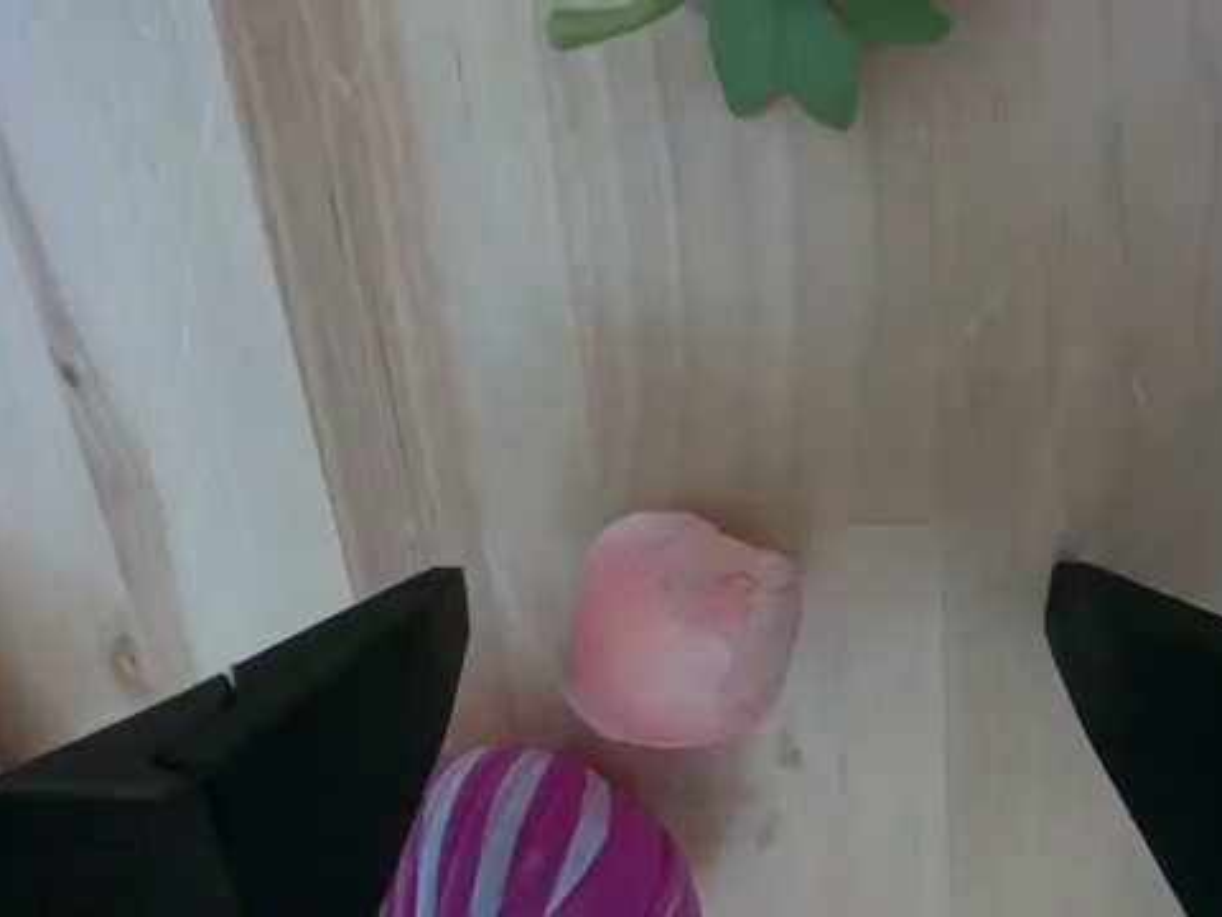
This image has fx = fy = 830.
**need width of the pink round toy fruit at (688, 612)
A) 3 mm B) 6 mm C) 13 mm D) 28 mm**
D

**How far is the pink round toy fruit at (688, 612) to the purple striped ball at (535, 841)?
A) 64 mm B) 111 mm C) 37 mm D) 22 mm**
C

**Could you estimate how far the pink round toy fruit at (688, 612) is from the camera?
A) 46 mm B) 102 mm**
B

